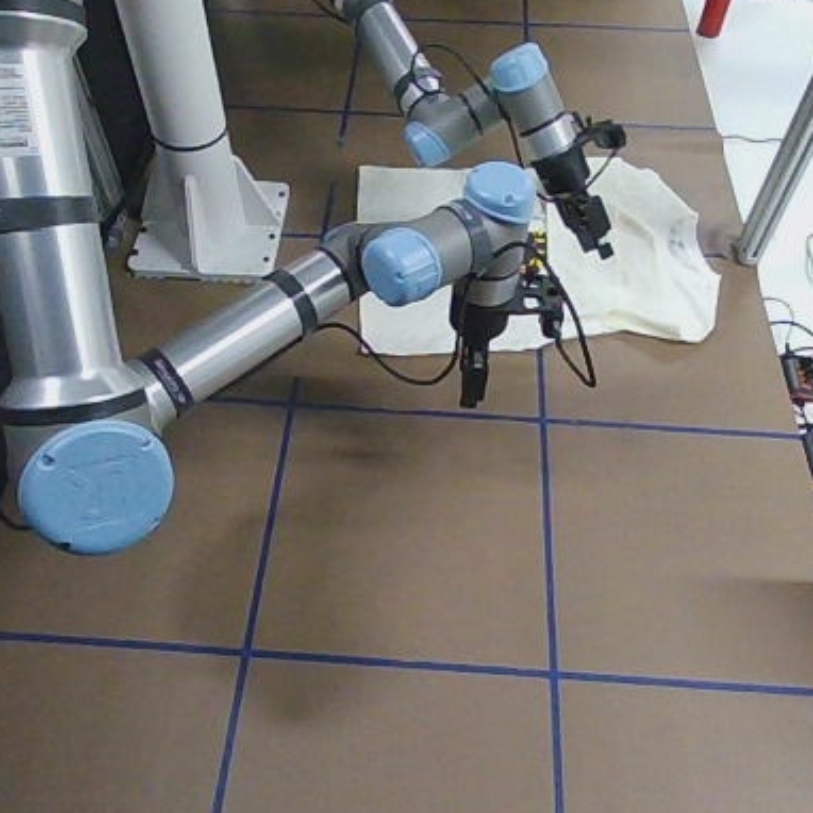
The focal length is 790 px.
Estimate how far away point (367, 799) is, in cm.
91.9
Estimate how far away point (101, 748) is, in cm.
95.6
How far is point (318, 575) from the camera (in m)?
1.08
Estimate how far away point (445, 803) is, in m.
0.92
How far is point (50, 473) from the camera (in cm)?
59.7
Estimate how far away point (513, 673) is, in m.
1.01
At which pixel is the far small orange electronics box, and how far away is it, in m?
(801, 371), 1.380 m
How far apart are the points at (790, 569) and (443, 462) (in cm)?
50.5
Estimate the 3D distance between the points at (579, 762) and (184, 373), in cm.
64.8
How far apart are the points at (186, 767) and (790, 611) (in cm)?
80.6
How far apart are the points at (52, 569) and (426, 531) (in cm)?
52.4
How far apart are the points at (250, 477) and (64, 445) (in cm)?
58.1
